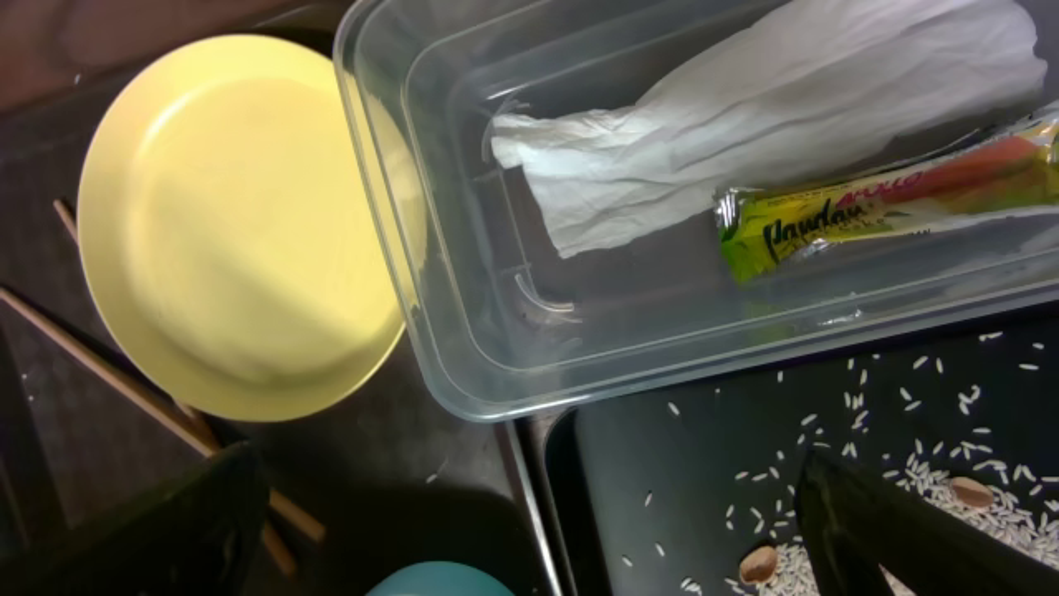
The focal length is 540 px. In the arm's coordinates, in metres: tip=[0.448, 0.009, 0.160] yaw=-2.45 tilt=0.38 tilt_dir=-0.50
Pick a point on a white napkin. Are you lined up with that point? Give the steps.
White napkin: at (848, 73)
Spot straight below the gripper: (558, 398)
Gap right in the image ≈ 0.107 m
Gap up in the image ≈ 0.115 m
Image right, in the arm's axes = (cos(yaw), sin(yaw)) = (cos(-2.45), sin(-2.45)) = (-0.770, -0.638)
Image up, in the arm's axes = (-sin(yaw), cos(yaw)) = (0.638, -0.770)
Move = gap right × image right + gap up × image up = 0.107 × (-0.770, -0.638) + 0.115 × (0.638, -0.770) = (-0.009, -0.157) m
New position = tip + move = (0.448, 0.009) + (-0.009, -0.157) = (0.439, -0.148) m
Distance to move = √((-0.009)² + (-0.157)²) = 0.157 m
Lined up (within 0.02 m)? 0.157 ≥ 0.02, so no
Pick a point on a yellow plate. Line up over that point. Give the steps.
Yellow plate: at (237, 273)
Spot straight below the gripper: (558, 398)
Gap right in the image ≈ -0.180 m
Gap up in the image ≈ 0.032 m
Image right, in the arm's axes = (cos(yaw), sin(yaw)) = (cos(-2.45), sin(-2.45)) = (-0.770, -0.638)
Image up, in the arm's axes = (-sin(yaw), cos(yaw)) = (0.638, -0.770)
Move = gap right × image right + gap up × image up = -0.180 × (-0.770, -0.638) + 0.032 × (0.638, -0.770) = (0.159, 0.090) m
New position = tip + move = (0.448, 0.009) + (0.159, 0.090) = (0.607, 0.099) m
Distance to move = √(0.159² + 0.090²) = 0.183 m
Already lined up (within 0.02 m)? 0.183 ≥ 0.02, so no
